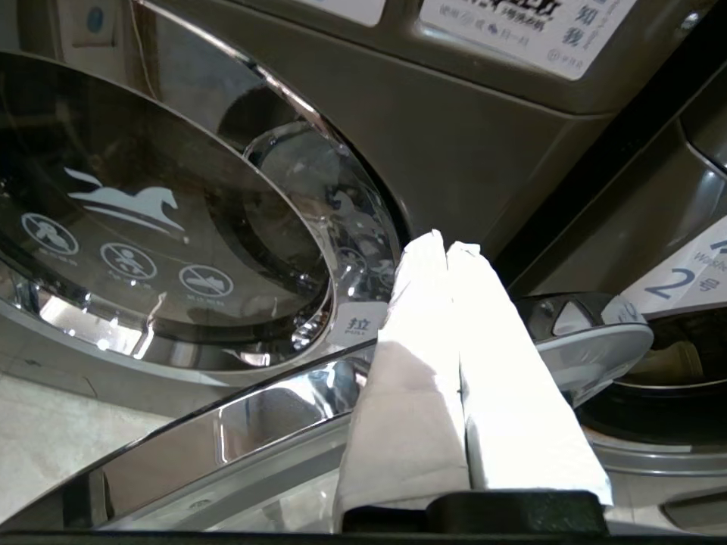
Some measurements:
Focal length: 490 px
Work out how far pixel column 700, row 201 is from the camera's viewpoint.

319 millimetres

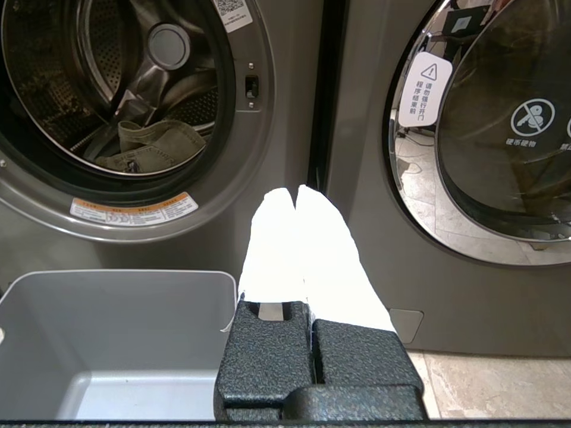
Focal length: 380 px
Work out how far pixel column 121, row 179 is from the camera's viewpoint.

778 millimetres

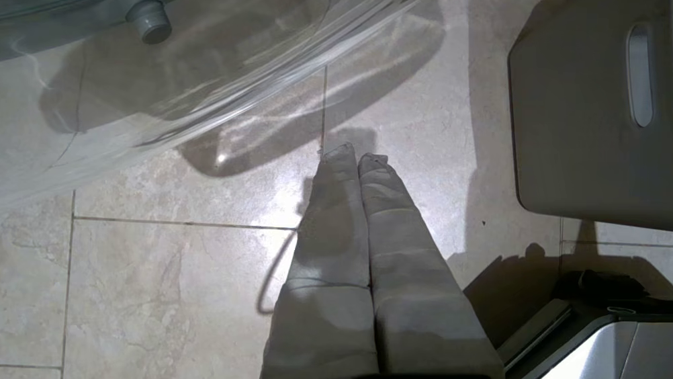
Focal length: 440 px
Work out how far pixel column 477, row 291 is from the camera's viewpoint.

625 millimetres

